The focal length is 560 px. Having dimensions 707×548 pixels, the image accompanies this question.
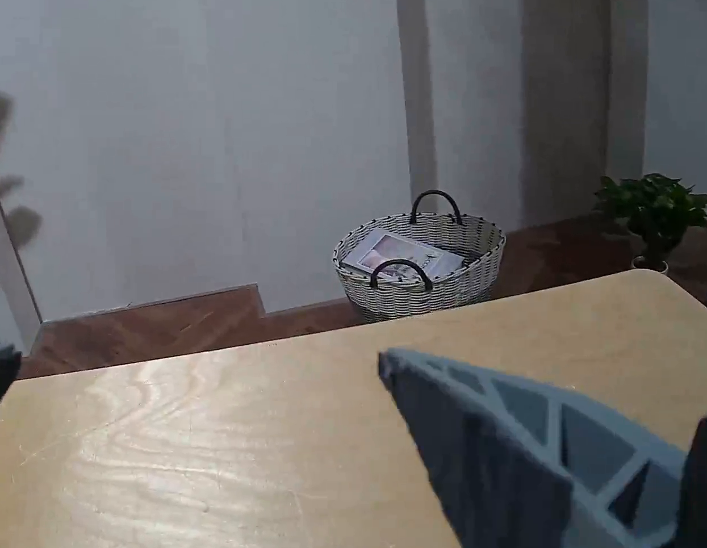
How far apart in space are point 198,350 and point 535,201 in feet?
4.194

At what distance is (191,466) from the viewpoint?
1.086 feet

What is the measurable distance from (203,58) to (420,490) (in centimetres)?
150.1

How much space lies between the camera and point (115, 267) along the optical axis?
1787mm

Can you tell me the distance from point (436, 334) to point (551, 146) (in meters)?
1.756

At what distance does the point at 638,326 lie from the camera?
0.419m

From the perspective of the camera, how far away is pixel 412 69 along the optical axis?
1.735 meters

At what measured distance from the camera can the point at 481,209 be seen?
2041 millimetres

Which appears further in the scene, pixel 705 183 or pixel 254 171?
pixel 705 183

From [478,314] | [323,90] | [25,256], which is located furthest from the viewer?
[25,256]

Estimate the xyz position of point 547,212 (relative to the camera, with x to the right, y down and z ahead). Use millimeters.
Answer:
(697, -214, 2124)

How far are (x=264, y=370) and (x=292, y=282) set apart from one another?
138.3 centimetres

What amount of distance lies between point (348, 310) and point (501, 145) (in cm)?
76.1

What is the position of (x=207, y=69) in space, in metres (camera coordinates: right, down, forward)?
(-0.410, -0.605, 1.553)

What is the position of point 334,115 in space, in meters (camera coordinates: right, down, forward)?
(-0.038, -0.440, 1.554)

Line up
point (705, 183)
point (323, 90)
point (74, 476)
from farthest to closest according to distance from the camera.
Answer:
point (705, 183) → point (323, 90) → point (74, 476)

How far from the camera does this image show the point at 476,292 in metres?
1.343

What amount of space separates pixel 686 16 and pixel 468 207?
35.48 inches

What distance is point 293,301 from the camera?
1.819m

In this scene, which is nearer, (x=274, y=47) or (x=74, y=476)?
(x=74, y=476)

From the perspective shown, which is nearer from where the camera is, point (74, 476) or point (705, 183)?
point (74, 476)

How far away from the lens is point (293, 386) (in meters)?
0.389

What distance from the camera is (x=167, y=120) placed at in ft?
5.233
